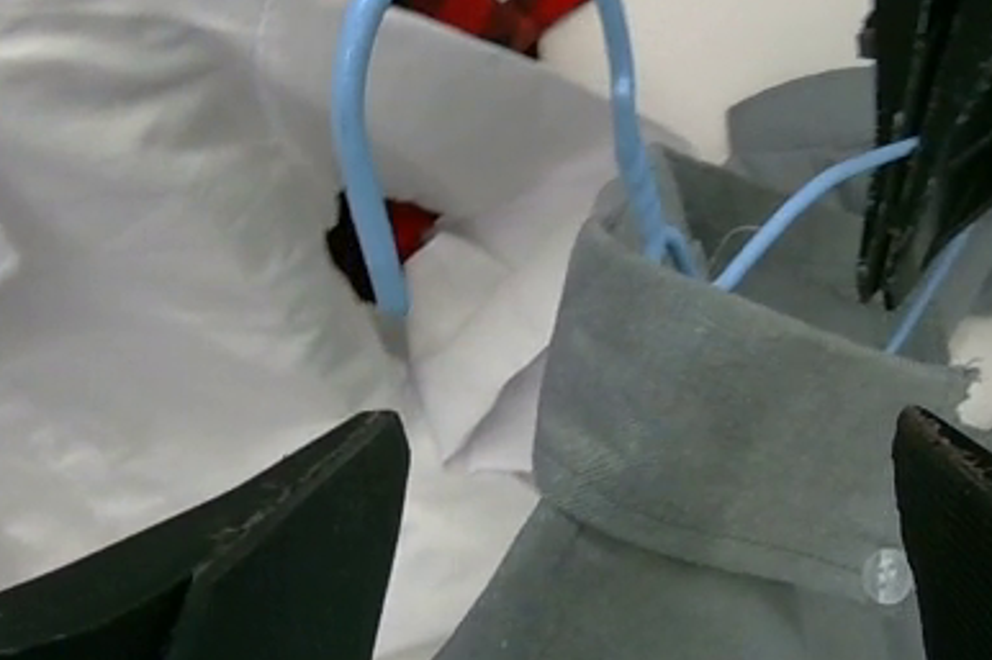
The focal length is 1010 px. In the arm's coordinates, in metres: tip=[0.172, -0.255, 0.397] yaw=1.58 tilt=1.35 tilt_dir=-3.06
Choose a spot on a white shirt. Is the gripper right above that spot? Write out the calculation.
White shirt: at (80, 312)
Spot straight below the gripper: (717, 512)
Offset right in the image ≈ -0.298 m
Offset up in the image ≈ 0.134 m
Image right, in the arm's axes = (cos(yaw), sin(yaw)) = (cos(1.58), sin(1.58)) = (-0.009, 1.000)
Image up, in the arm's axes = (-sin(yaw), cos(yaw)) = (-1.000, -0.009)
Move = offset right * image right + offset up * image up = -0.298 * (-0.009, 1.000) + 0.134 * (-1.000, -0.009) = (-0.131, -0.299) m
Target = tip + move = (0.172, -0.255) + (-0.131, -0.299) = (0.041, -0.554) m
Length of the move = sqrt((-0.131)^2 + (-0.299)^2) = 0.326 m
Lined up (within 0.02 m)? 0.326 >= 0.02, so no
